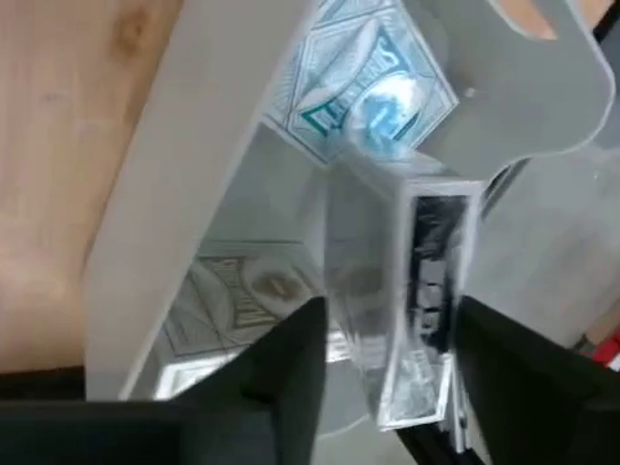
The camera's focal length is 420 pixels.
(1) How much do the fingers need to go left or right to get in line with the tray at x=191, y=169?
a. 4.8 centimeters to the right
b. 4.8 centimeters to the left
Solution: b. 4.8 centimeters to the left
